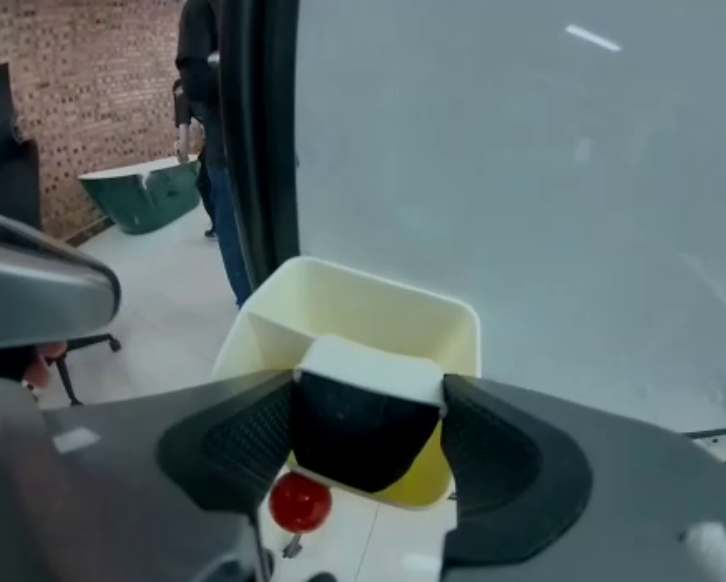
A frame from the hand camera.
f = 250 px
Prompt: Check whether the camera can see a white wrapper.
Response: no

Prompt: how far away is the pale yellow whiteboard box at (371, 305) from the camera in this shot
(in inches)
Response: 5.9 inches, roughly.

